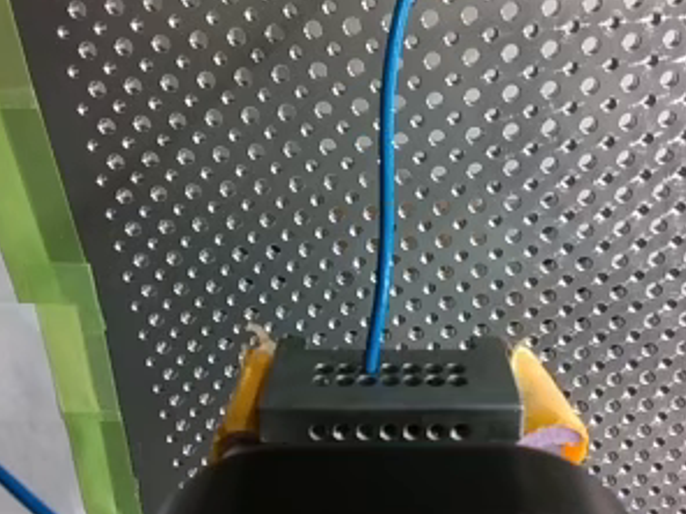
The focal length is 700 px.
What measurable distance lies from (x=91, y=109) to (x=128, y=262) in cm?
9.1

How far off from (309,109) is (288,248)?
0.083 metres

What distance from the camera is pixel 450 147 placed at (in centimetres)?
38.0

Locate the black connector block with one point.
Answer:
(395, 415)

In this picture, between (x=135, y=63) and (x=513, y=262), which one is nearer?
(x=135, y=63)

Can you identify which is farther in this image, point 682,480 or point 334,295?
point 682,480

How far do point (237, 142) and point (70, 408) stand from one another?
0.222 m

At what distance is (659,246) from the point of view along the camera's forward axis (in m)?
0.391

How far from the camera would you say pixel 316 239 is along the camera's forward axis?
409 mm

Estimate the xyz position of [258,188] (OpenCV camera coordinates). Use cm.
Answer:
(-4.8, -3.9, 40.2)

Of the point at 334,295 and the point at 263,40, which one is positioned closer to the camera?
the point at 263,40

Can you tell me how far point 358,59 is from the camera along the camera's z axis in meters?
0.367

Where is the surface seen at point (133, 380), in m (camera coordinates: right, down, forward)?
(-0.136, 0.081, 0.461)

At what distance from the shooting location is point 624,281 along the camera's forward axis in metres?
0.401

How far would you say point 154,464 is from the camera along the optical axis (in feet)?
1.597

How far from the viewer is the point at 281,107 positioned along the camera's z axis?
381 millimetres

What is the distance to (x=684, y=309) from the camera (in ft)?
1.328

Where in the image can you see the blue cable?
(383, 211)

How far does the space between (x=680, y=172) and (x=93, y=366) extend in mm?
374
